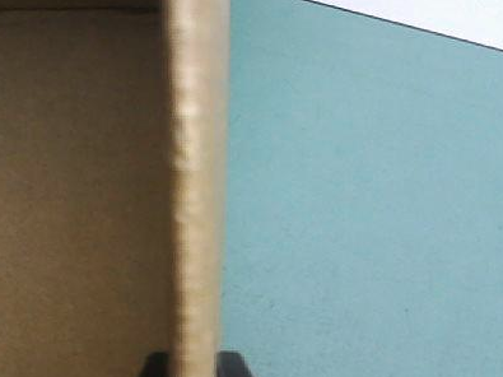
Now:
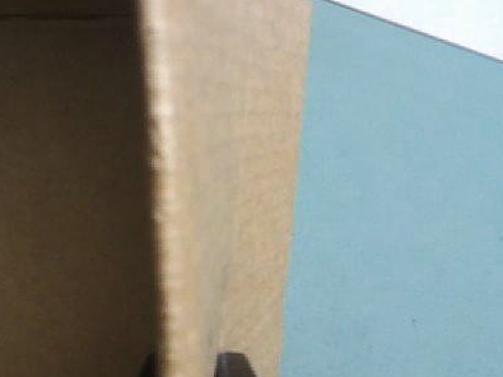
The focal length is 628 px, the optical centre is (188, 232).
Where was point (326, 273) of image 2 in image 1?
[318, 266]
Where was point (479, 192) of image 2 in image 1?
[479, 183]
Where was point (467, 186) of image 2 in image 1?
[466, 177]
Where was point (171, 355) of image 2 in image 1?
moved
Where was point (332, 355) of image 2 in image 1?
[322, 344]
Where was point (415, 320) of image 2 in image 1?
[408, 309]
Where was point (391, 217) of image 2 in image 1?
[385, 210]
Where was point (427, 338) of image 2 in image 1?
[419, 327]
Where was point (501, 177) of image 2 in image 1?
[502, 167]
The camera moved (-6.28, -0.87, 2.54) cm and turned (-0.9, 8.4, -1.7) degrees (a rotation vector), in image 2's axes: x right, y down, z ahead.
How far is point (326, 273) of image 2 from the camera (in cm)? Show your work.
In image 1: (318, 266)
Lens distortion: small
Corrected for the turn = (318, 266) rotated by (0.9, -8.4, 1.7) degrees = (223, 258)
Disparity in x = 223 - 326 = -103 px
Pixels from centre = 223 - 188 = 35 px
Depth = (focal length * move right - pixels from centre * move ahead) / disparity = (628 * (-6.28) - 35 * 2.54) / (-103) = (-3943.84 - 88.9) / (-103) = -4032.74 / (-103) = 39.2 cm
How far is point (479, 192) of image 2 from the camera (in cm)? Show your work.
In image 1: (479, 183)
Lens distortion: small
Corrected for the turn = (479, 183) rotated by (0.9, -8.4, 1.7) degrees = (375, 183)
Disparity in x = 375 - 479 = -104 px
Pixels from centre = 375 - 188 = 187 px
Depth = (focal length * move right - pixels from centre * move ahead) / disparity = (628 * (-6.28) - 187 * 2.54) / (-104) = (-3943.84 - 474.98) / (-104) = -4418.82 / (-104) = 42.5 cm
